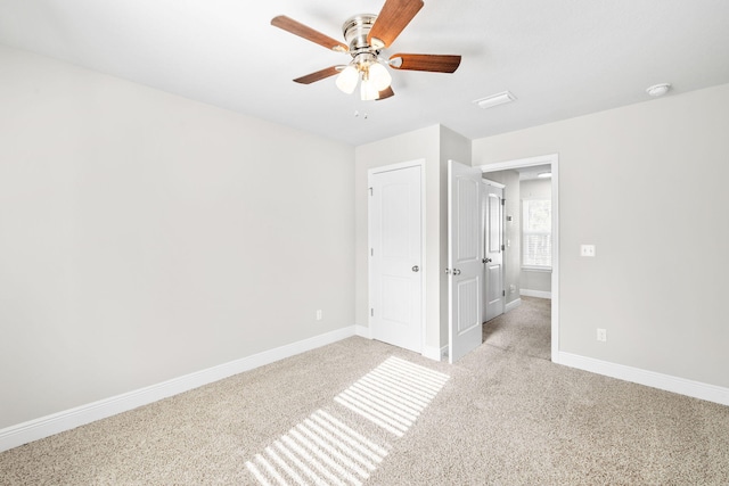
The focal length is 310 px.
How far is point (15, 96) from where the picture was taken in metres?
1.95

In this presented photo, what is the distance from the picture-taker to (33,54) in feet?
6.57

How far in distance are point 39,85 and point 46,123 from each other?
0.78 ft

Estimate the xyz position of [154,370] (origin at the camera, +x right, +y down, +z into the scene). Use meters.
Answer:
(-1.68, 1.02, 2.49)

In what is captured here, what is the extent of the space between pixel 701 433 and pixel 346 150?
397 cm

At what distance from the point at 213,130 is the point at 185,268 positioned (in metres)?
1.25

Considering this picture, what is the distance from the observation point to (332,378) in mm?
2881

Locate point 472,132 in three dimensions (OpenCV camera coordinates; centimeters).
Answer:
(121, -124, 351)

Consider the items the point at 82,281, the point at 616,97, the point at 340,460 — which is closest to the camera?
the point at 340,460

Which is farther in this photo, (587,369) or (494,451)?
(587,369)

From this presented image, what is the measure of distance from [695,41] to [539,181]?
5190 mm

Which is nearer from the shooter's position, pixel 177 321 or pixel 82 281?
pixel 82 281

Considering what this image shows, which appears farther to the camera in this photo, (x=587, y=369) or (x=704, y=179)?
(x=587, y=369)

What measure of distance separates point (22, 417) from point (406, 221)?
3377 mm

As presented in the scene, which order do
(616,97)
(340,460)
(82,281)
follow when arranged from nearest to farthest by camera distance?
(340,460) < (82,281) < (616,97)

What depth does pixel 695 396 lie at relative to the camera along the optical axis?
2.52 meters

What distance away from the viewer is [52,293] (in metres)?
2.08

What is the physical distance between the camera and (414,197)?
3.49 metres

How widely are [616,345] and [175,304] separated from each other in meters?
3.95

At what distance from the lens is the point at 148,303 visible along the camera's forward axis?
2.46 meters

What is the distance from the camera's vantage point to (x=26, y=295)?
1.99 metres

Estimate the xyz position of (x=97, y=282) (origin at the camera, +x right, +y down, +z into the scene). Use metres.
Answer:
(-1.92, 0.29, 2.24)

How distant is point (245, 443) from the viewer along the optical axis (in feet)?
6.51
